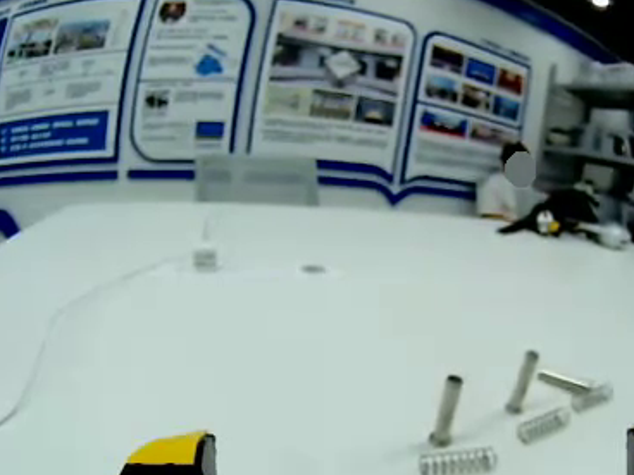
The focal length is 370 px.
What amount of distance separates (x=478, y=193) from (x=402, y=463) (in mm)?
2540

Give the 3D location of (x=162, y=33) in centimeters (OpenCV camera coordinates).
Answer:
(-102.7, -122.1, 185.1)

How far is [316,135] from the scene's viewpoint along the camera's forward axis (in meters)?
2.222

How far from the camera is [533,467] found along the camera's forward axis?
0.186 m

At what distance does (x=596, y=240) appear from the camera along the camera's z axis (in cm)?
110.0

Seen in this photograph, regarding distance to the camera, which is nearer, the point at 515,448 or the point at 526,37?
the point at 515,448

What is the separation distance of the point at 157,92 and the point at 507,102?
7.966 feet

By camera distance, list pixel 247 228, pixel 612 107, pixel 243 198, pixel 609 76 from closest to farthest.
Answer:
pixel 247 228
pixel 243 198
pixel 609 76
pixel 612 107

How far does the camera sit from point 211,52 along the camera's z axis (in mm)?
1952

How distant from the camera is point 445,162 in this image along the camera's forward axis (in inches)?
95.12

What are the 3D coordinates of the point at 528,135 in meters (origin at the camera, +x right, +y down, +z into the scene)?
(1.614, -0.856, 2.461)

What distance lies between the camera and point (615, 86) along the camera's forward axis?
1.801 m

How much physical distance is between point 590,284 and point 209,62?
2179 millimetres

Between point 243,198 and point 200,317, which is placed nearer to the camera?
point 200,317

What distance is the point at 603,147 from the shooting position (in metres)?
2.011

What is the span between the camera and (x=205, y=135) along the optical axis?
2093 millimetres

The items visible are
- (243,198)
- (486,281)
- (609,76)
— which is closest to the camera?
(486,281)

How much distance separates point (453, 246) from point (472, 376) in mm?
537

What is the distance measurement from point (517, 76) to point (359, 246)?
8.103 ft

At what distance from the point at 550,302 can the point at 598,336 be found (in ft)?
0.412

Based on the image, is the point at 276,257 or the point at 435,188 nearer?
the point at 276,257

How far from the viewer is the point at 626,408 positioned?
0.740 ft

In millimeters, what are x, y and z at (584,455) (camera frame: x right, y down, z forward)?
(193, 169, 185)
